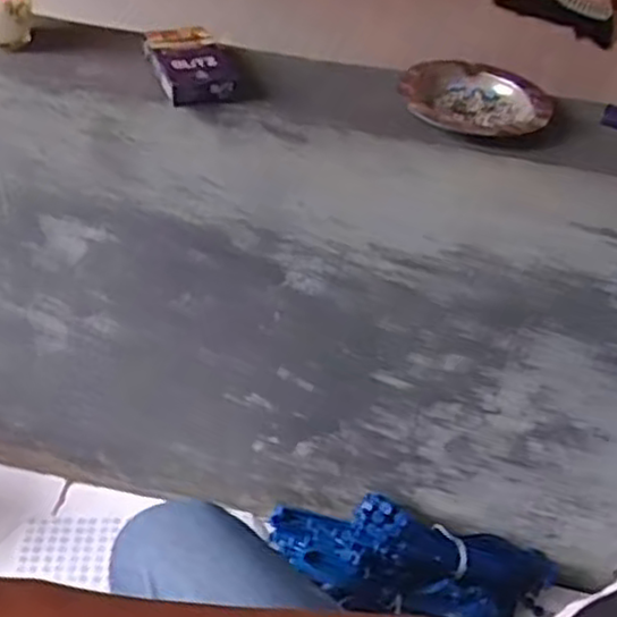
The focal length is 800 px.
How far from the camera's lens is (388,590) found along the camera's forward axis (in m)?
0.780

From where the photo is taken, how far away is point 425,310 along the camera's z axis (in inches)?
27.13

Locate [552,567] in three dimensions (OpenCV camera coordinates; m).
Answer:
(0.261, 0.276, 0.858)

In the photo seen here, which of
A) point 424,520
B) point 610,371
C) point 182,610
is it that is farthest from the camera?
point 424,520

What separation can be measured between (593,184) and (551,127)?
53mm

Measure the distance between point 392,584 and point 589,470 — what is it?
8.61 inches

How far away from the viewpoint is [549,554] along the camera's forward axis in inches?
33.68

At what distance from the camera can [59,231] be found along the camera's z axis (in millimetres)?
720

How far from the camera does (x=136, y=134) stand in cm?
63.7

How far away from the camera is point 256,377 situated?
2.595 ft

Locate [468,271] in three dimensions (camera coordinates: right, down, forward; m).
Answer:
(0.132, -0.030, 0.655)

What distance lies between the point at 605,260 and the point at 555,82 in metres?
1.715

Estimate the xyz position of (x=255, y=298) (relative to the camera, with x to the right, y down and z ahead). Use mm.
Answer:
(-47, -9, 722)

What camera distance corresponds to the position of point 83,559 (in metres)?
0.888

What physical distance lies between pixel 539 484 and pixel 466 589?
0.408 ft

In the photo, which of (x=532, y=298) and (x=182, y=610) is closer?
(x=182, y=610)

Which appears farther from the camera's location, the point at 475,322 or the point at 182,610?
the point at 475,322

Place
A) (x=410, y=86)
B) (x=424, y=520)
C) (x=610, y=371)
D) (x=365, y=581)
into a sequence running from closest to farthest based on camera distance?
(x=410, y=86), (x=610, y=371), (x=365, y=581), (x=424, y=520)

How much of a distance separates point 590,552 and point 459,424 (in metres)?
0.217

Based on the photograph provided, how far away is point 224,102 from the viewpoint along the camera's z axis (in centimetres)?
60.1

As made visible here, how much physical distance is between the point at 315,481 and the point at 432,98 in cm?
43.4

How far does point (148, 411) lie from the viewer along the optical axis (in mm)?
856

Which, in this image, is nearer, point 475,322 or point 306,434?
point 475,322
